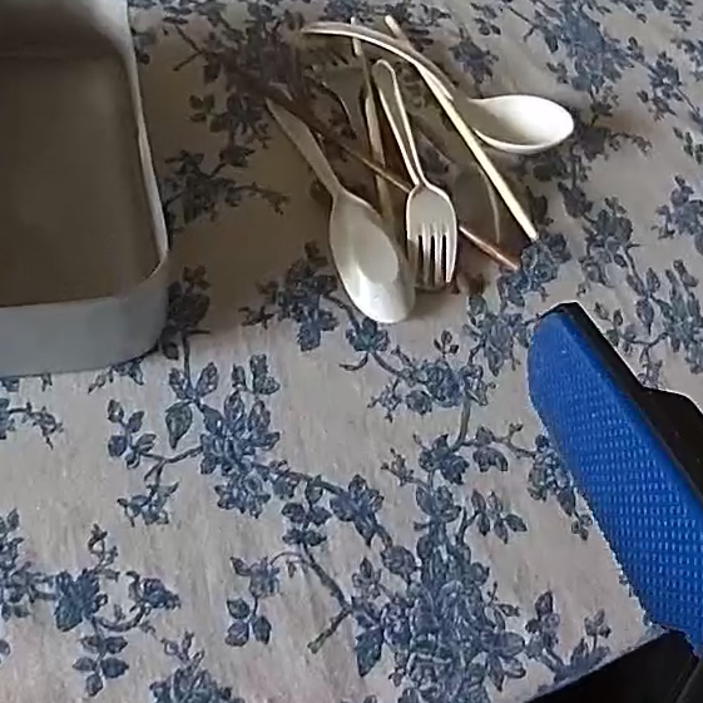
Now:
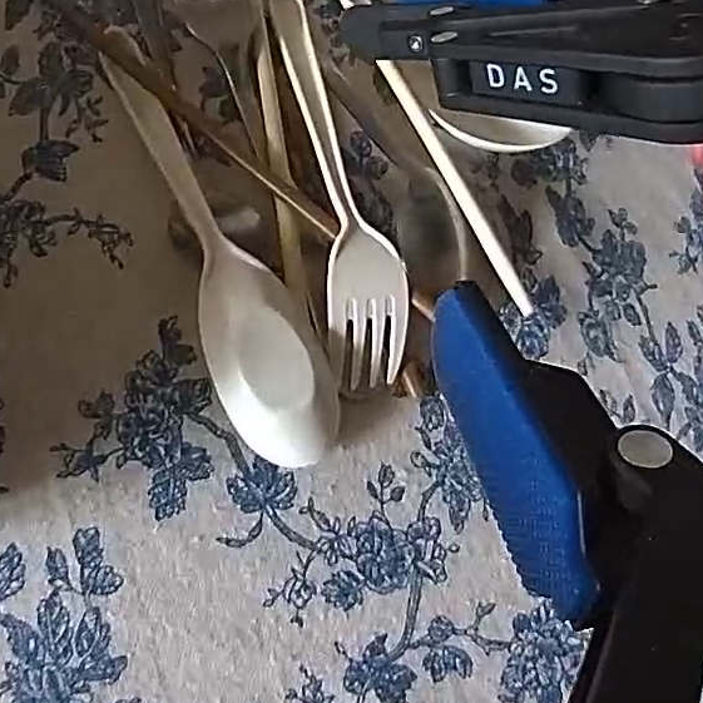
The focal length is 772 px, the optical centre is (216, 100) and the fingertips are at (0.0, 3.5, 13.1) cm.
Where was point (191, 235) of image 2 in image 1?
[325, 193]
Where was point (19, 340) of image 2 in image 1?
[219, 251]
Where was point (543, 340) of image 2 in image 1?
[554, 270]
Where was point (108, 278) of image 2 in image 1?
[274, 219]
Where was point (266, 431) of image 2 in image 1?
[370, 298]
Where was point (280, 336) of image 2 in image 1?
[378, 241]
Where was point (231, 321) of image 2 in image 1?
[349, 234]
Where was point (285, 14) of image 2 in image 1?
[382, 76]
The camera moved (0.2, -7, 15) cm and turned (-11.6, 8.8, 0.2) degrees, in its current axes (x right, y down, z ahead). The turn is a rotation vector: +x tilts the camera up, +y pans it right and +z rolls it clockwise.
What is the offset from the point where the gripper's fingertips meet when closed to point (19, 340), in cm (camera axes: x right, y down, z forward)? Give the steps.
Same point in image 1: (219, 251)
Lens distortion: significant, but it mostly cancels in the depth
With the camera's turn undone = (219, 251) rotated by (11.6, -8.8, -0.2) degrees = (100, 93)
Disparity in y = 93 - 340 = -247 px
Pixels from centre = 93 - 100 = -7 px
Depth = (focal length * move down - pixels from centre * move ahead) / disparity = (772 * (-7) - (-7) * 15) / (-247) = (-5404 - (-105)) / (-247) = -5299 / (-247) = 21.5 cm
Right of the camera ≈ -5.8 cm
Down from the camera ≈ 7.1 cm
From the fingertips = (right, down, depth) - fingertips = (-5.8, 7.1, 21.5) - (0.0, 3.5, 13.1) = (-5.8, 3.6, 8.4) cm
Would the fingertips close on that exact spot? no
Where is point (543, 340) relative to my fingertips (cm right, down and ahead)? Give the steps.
Same point in image 1: (554, 270)
Lens distortion: significant, but it mostly cancels in the depth
With the camera's turn undone = (554, 270) rotated by (11.6, -8.8, -0.2) degrees = (415, 105)
Disparity in y = 105 - 340 = -235 px
Pixels from centre = 105 - 100 = 5 px
Depth = (focal length * move down - pixels from centre * move ahead) / disparity = (772 * (-7) - 5 * 15) / (-235) = (-5404 - 75) / (-235) = -5479 / (-235) = 23.3 cm
Right of the camera ≈ 10.9 cm
Down from the camera ≈ 8.0 cm
From the fingertips = (right, down, depth) - fingertips = (10.9, 8.0, 23.3) - (0.0, 3.5, 13.1) = (10.9, 4.5, 10.2) cm
Would the fingertips close on that exact spot? no
